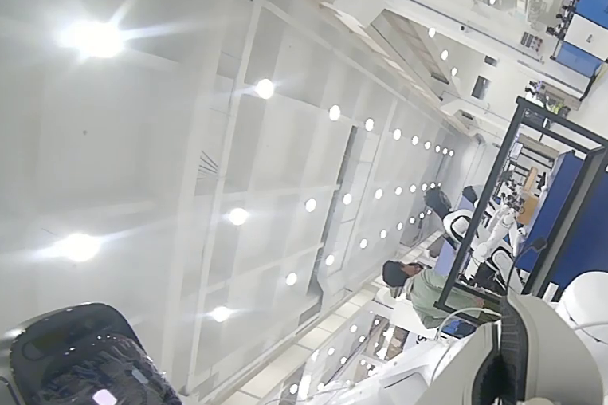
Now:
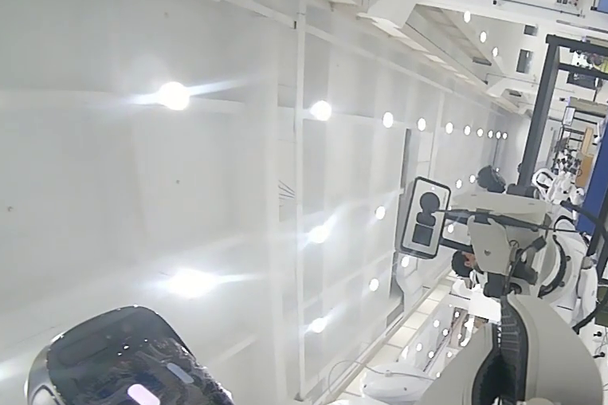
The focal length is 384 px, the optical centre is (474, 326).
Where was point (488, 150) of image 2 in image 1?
[433, 164]
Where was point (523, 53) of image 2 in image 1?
[480, 79]
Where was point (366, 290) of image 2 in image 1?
[282, 284]
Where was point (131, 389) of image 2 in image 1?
[97, 392]
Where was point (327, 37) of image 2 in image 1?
[284, 17]
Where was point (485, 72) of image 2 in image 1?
[442, 89]
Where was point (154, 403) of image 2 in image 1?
out of view
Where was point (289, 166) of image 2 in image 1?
[219, 138]
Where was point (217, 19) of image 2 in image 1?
out of view
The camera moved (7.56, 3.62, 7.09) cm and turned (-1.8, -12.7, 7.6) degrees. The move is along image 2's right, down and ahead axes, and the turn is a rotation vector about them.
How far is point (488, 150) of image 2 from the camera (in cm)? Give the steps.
Same point in image 1: (433, 164)
Lens distortion: small
Corrected for the turn = (433, 164) rotated by (1.8, 12.7, -7.6) degrees = (496, 152)
Parallax in x = 496 - 488 = 8 px, too small to triangulate
Estimated depth ≈ 649.7 cm
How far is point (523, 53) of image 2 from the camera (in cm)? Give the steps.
Same point in image 1: (480, 79)
Lens distortion: too large to triangulate
Estimated depth ≈ 613.7 cm
